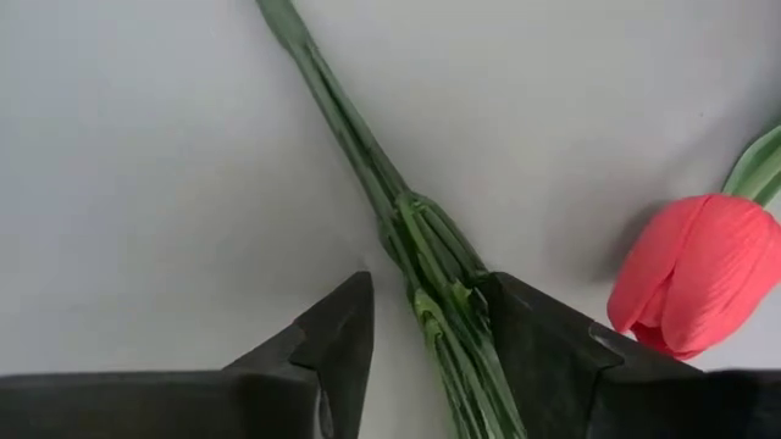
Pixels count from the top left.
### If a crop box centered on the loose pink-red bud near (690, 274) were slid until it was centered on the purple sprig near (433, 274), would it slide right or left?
left

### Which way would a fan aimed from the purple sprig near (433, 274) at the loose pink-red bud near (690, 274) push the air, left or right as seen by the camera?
right

